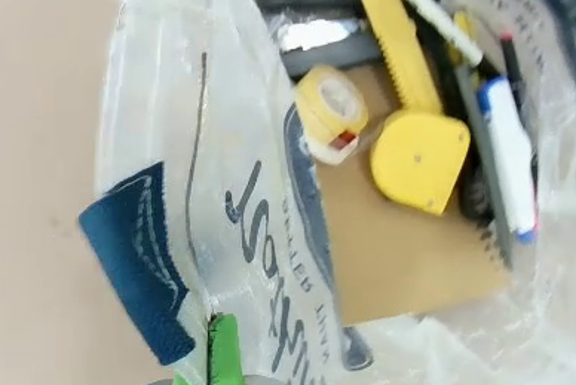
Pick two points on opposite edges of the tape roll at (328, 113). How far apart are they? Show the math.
Real size ≈ 5.8 cm
Edge pixels: (318, 65), (347, 157)
Apparent size = √((347 − 318)² + (157 − 65)²) = 96 px
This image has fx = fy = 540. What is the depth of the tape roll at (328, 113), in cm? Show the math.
Depth = focal length × real size ÷ apparent size = 540 × 5.8 ÷ 96 = 32.6 cm
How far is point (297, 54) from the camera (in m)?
0.331
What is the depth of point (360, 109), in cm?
31.2
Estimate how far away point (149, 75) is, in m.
0.129
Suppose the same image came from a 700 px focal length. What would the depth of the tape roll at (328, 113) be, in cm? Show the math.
Depth = focal length × real size ÷ apparent size = 700 × 5.8 ÷ 96 = 42.3 cm
